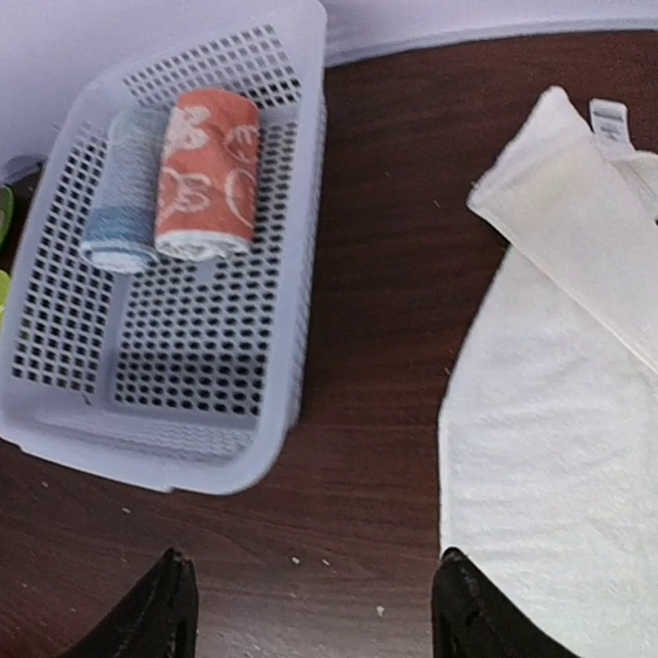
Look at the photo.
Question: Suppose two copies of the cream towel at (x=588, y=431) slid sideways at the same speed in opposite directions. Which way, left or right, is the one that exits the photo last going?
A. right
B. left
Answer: B. left

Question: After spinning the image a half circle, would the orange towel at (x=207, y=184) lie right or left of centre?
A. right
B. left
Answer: A. right

